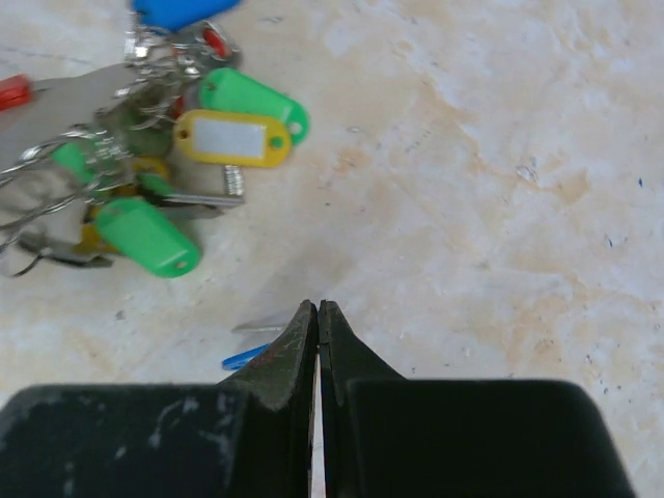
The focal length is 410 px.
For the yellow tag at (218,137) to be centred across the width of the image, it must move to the right.
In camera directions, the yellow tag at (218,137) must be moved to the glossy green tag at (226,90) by 4 millimetres right, 20 millimetres up and 1 millimetre back.
